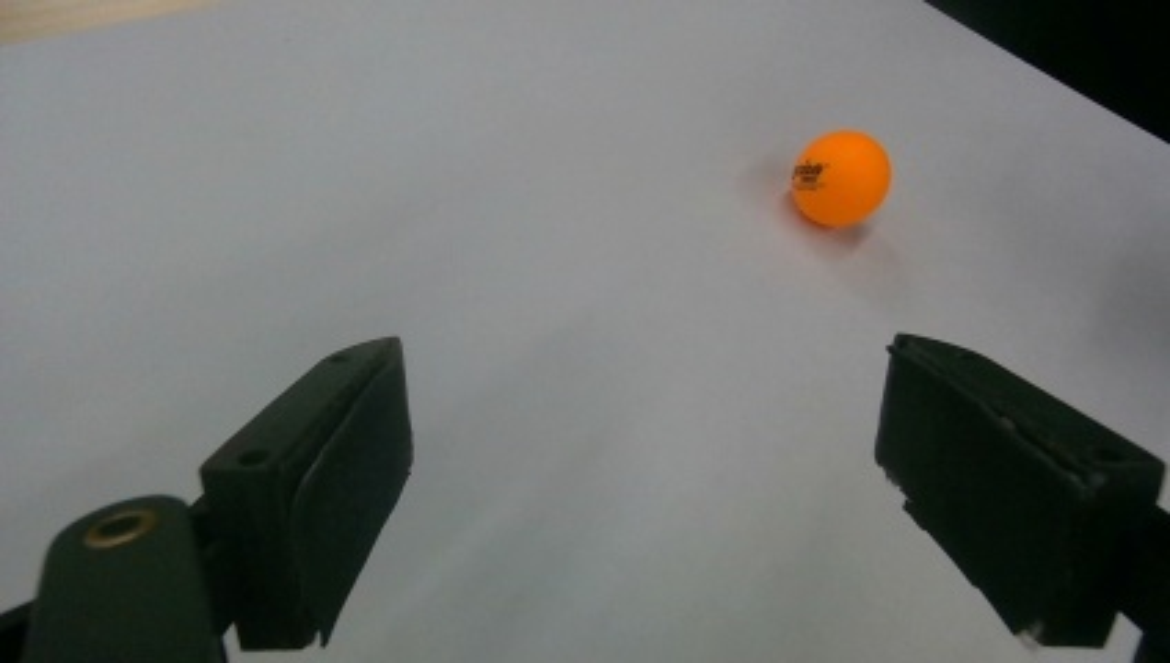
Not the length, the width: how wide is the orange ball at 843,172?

1.5 in

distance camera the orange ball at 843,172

9.5 in

